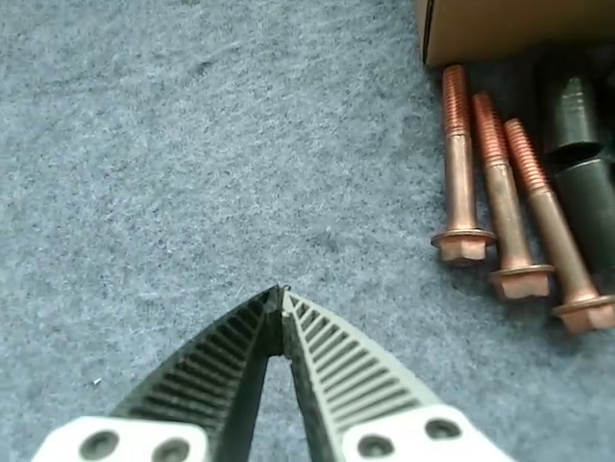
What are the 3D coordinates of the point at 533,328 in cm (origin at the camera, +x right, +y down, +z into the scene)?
(7.5, 3.2, 14.4)

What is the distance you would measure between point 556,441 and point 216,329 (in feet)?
0.369

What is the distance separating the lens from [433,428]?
77 millimetres

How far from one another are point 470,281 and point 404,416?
84 millimetres

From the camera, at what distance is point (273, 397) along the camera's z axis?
6.18 inches

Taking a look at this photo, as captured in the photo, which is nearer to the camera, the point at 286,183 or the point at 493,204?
the point at 493,204

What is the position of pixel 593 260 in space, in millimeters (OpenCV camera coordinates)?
(89, 9, 135)

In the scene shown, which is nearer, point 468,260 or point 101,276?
point 468,260

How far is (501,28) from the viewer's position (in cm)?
14.4

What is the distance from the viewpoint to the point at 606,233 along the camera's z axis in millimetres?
133

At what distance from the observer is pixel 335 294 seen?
0.522 ft

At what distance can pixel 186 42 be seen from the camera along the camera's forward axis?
0.195m

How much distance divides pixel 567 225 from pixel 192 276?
135mm

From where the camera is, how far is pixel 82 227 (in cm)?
18.8

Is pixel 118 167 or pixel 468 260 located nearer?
pixel 468 260

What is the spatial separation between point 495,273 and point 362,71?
93 millimetres

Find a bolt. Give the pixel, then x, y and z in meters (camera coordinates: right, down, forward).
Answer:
(460, 164), at (0.053, -0.023, 0.151)

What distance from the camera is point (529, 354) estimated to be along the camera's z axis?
0.142 m
